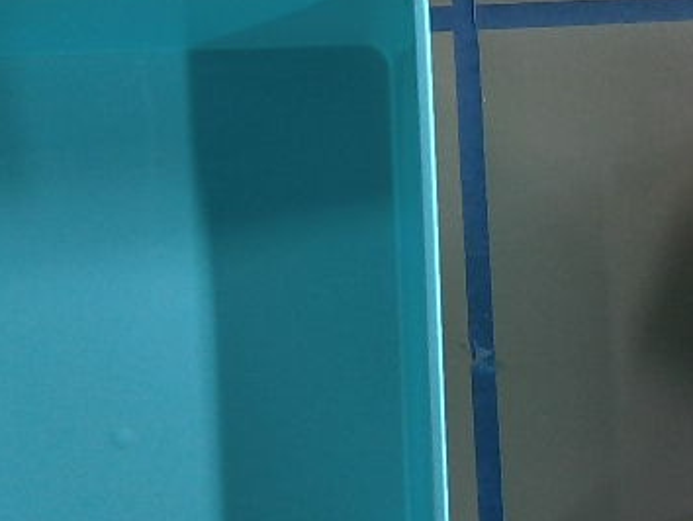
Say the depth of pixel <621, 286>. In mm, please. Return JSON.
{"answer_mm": 361}
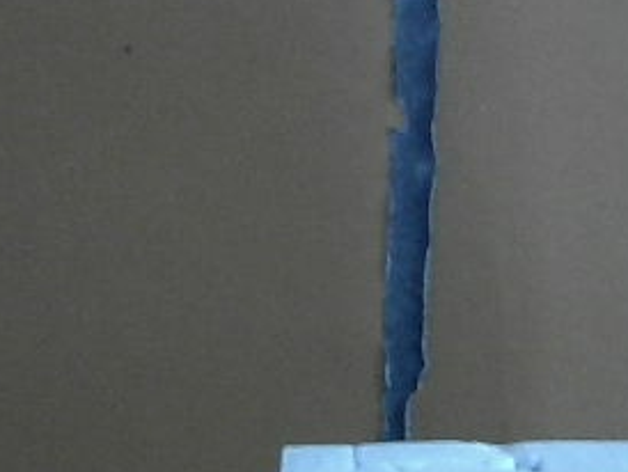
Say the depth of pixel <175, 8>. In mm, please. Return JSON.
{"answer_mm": 216}
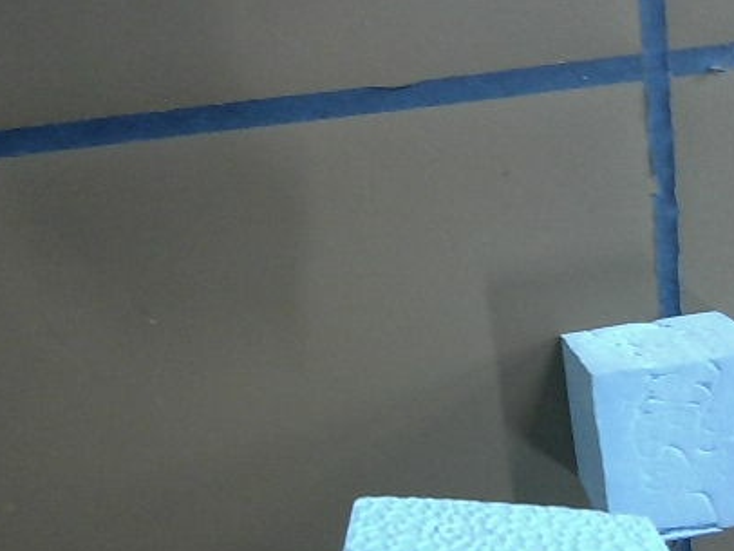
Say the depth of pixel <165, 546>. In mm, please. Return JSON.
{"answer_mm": 331}
